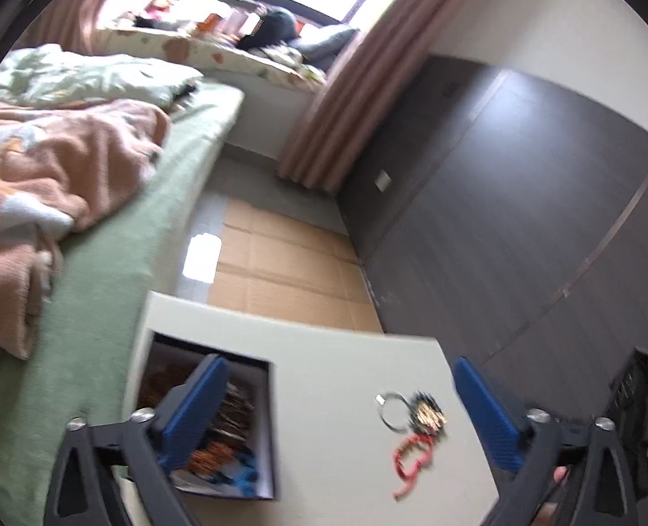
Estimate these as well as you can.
From where the picture was taken, the dark box located at (x=265, y=431) is about 0.179 m away.
From where the picture was taken, the point at (x=510, y=344) is about 0.601 m away.
From where the picture was taken, the point at (x=178, y=144) is about 0.521 m away.
From where the picture was taken, the point at (x=380, y=346) is about 0.373 m away.
From where the picture was taken, the point at (x=166, y=153) is about 0.469 m away.
